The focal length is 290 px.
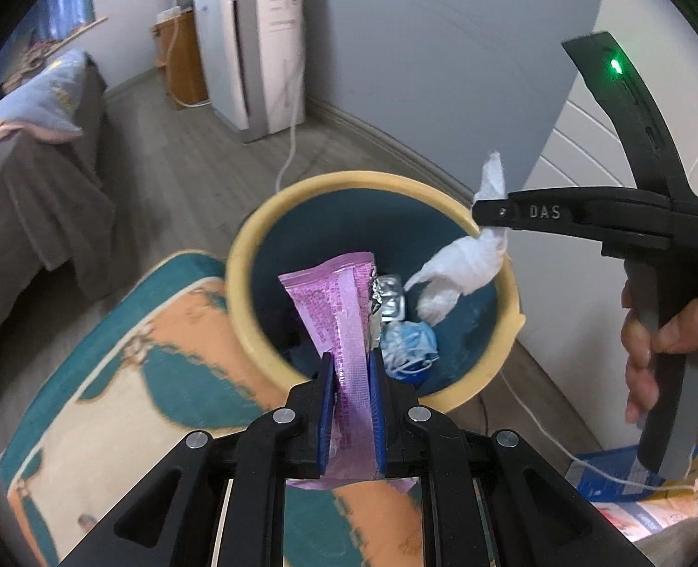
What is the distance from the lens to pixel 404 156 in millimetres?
697

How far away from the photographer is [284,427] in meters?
0.070

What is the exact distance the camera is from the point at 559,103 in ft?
1.031

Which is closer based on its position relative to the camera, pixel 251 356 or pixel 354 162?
pixel 251 356

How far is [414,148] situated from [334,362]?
69.6cm

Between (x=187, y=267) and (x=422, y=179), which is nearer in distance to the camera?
(x=187, y=267)

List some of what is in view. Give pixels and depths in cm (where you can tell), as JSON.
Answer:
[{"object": "tissue", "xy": [461, 266]}, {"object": "purple snack wrapper", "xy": [336, 303]}, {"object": "yellow-rimmed teal trash bin", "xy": [247, 280], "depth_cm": 22.3}]

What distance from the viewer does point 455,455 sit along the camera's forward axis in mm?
58

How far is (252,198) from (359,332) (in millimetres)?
643

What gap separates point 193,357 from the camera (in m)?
0.215

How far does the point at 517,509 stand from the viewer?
39 mm

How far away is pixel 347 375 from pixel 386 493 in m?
0.134

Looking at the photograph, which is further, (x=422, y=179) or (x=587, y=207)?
(x=422, y=179)

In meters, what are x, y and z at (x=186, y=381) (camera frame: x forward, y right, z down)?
(0.203, -0.138, 0.082)

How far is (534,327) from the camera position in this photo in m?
0.432

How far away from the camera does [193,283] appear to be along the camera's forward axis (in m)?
0.253

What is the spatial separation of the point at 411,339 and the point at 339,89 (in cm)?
77.0

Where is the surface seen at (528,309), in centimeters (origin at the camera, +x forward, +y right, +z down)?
(42.7, 31.2, 4.4)
